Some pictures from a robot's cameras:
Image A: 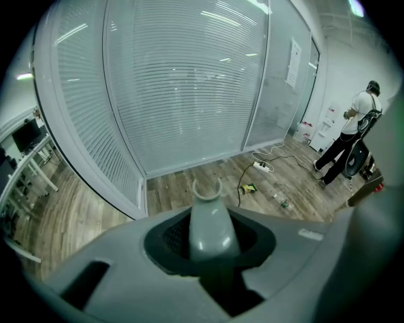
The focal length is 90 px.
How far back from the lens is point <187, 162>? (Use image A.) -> 115.2 centimetres.
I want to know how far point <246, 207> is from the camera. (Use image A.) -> 80.0 centimetres.
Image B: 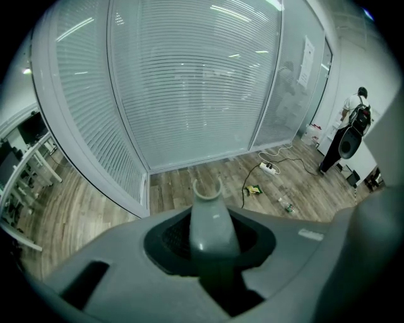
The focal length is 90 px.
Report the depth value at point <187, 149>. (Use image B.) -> 100.0 centimetres.
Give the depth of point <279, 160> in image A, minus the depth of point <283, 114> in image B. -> 25.2 centimetres.
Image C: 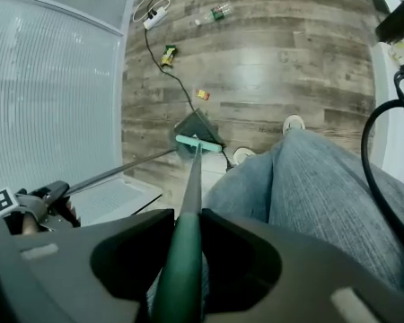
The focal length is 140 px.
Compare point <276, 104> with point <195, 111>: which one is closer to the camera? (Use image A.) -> Point <195, 111>.
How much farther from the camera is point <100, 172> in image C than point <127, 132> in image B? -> 41.1 centimetres.
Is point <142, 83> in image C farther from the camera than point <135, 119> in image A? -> Yes.
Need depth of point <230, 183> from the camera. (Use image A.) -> 100.6 centimetres.
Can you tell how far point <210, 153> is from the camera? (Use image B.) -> 116.1 centimetres.
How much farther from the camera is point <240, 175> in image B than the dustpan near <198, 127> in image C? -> 22.1 centimetres.
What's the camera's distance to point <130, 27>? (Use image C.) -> 83.1 centimetres.
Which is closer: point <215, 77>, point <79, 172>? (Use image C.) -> Point <215, 77>.
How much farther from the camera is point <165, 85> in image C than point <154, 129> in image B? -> 12.0 centimetres.
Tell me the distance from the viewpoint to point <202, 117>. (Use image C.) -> 81.9 centimetres.
